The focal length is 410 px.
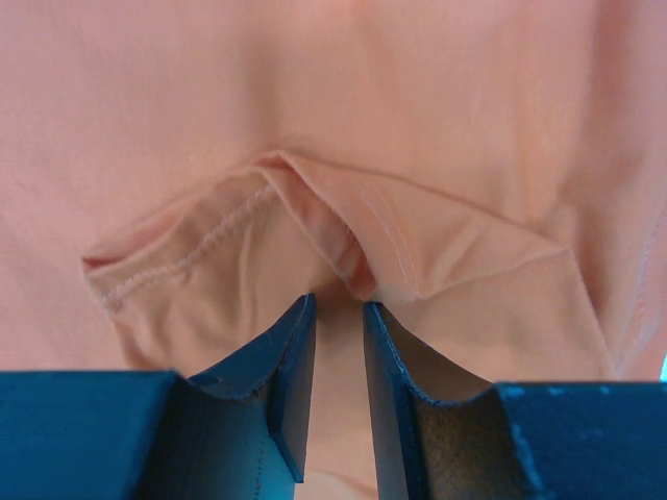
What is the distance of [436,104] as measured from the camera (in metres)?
0.132

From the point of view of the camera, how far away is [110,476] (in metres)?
0.029

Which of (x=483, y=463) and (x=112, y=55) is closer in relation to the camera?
(x=483, y=463)

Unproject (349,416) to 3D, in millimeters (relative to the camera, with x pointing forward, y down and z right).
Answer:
(173, 67, 3)

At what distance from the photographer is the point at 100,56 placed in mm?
125

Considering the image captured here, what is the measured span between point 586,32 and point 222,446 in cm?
15.0

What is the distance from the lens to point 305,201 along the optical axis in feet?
0.458

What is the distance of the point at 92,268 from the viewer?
0.489 feet

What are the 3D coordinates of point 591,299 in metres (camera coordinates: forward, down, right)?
(0.153, 0.016, 0.094)

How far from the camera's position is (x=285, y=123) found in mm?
134

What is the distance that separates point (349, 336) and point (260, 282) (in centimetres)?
4.0

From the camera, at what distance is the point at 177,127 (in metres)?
0.133

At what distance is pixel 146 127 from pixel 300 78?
0.053 m

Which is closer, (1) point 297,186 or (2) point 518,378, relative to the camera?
(1) point 297,186

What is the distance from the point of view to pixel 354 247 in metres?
0.144

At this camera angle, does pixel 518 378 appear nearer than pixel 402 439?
No

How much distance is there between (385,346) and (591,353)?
0.356ft

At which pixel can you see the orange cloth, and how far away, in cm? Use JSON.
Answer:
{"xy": [345, 250], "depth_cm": 14.4}
